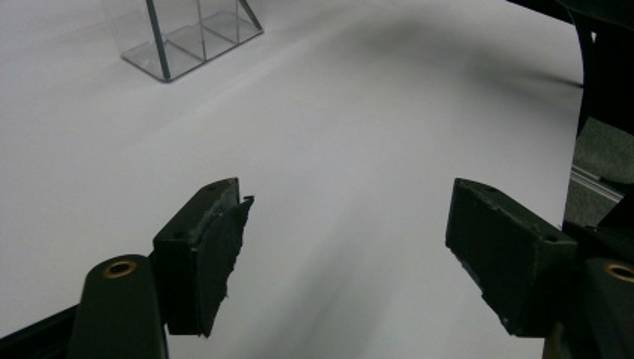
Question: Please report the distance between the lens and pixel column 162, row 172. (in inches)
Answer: 8.2 inches.

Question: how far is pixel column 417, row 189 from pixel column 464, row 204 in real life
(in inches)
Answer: Best guess: 5.6 inches.

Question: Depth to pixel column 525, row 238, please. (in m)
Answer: About 0.071 meters from the camera.

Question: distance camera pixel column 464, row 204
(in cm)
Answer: The camera is 9.3 centimeters from pixel column 464, row 204.

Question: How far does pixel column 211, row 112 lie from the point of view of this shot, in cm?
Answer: Maybe 24.8 centimeters.

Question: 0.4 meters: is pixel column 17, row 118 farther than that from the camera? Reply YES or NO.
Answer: NO

